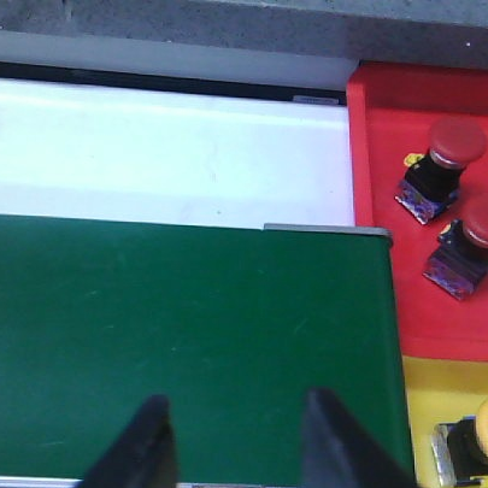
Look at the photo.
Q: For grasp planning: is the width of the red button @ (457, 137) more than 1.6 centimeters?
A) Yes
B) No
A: A
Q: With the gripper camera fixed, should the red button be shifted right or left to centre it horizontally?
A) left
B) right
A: A
